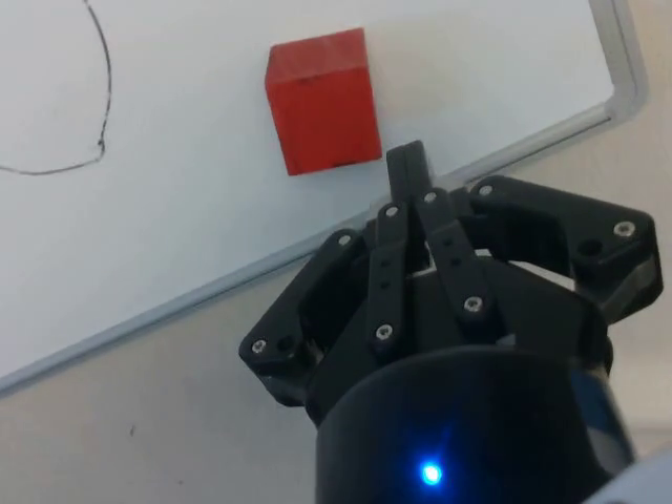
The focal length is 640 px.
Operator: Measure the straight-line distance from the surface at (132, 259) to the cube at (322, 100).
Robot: around 18.7 centimeters
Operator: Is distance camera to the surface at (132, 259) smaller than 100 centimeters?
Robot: yes
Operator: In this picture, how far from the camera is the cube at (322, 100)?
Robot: around 30.1 centimeters
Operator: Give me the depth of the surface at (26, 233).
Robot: around 40.3 centimeters
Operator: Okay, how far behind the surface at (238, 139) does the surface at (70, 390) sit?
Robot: around 13.9 centimeters
